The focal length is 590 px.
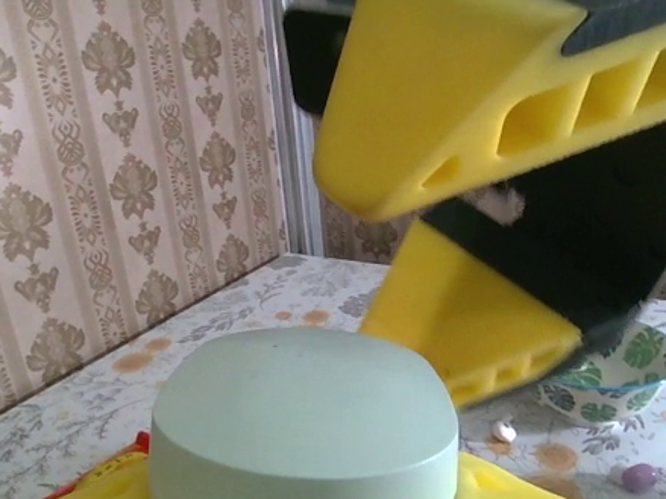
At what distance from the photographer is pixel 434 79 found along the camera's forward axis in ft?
0.27

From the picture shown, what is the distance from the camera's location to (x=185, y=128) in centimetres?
71.0

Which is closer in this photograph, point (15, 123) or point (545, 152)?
point (545, 152)

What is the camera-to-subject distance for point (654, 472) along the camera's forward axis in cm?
38.3

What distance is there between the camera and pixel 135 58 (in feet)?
2.09

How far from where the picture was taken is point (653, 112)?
0.306 ft

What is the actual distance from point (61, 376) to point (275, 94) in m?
0.48

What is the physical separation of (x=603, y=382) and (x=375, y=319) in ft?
1.29

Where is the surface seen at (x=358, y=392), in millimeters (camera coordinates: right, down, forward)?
(3, 17, 70)

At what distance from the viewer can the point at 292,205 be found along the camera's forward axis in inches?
35.08

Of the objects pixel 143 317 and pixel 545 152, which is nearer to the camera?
pixel 545 152

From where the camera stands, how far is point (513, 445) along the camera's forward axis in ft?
1.42

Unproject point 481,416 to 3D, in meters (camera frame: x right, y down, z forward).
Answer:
(0.117, 0.132, 0.468)

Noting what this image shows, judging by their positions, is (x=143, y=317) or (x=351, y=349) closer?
(x=351, y=349)

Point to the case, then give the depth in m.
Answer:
(305,495), 0.056 m

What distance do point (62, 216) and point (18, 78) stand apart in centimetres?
13.4

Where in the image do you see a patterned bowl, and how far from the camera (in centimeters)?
(616,367), 48.3 centimeters

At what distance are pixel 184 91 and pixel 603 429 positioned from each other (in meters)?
0.56

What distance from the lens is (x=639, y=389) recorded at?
39.8 centimetres
